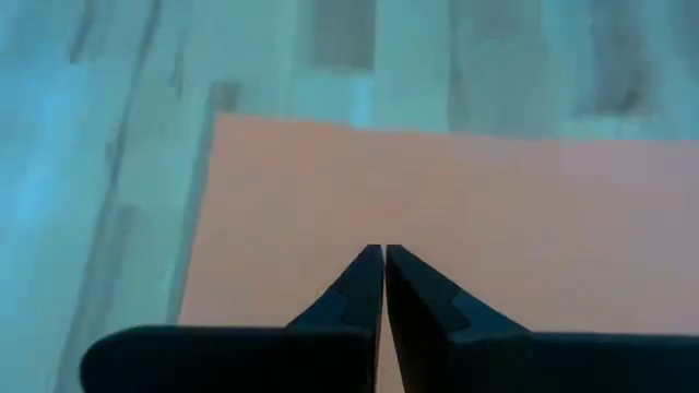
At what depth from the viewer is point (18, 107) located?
205 millimetres

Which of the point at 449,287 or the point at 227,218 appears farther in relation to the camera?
the point at 227,218

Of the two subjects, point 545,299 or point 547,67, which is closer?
point 545,299

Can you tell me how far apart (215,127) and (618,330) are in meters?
0.212

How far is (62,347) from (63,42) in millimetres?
181

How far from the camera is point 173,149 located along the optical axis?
0.616ft

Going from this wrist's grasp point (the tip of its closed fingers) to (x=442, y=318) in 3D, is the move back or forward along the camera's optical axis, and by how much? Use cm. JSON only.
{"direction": "back", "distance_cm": 4.8}

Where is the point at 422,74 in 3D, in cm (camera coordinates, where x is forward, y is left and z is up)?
(19.0, -3.7, 6.8)

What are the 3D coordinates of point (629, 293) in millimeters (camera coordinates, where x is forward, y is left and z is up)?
(151, -119, -40)

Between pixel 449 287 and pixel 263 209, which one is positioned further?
pixel 263 209

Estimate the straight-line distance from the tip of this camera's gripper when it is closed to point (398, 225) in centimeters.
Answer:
5.9

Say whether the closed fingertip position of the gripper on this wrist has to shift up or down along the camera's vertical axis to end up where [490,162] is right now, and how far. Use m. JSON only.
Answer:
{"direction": "up", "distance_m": 0.038}

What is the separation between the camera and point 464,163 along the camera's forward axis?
6.84 inches

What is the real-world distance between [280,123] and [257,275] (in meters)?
0.079

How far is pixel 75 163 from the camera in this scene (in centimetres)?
19.0

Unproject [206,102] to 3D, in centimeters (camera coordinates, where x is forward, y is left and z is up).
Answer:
(19.4, 8.0, 5.4)

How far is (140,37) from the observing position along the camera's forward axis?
0.699 feet

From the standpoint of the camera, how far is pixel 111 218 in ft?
0.591

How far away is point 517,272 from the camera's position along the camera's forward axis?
0.157 metres

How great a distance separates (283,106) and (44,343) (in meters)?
0.162

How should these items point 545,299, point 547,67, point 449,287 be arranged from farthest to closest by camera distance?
point 547,67 > point 545,299 > point 449,287

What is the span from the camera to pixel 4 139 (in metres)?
0.199

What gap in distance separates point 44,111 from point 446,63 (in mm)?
230

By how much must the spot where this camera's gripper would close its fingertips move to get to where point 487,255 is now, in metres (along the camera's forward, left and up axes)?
(0.050, -0.051, -0.006)

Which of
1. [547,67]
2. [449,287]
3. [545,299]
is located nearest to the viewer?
[449,287]

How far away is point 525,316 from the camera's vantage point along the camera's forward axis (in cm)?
15.1

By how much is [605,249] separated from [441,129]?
3.63 inches
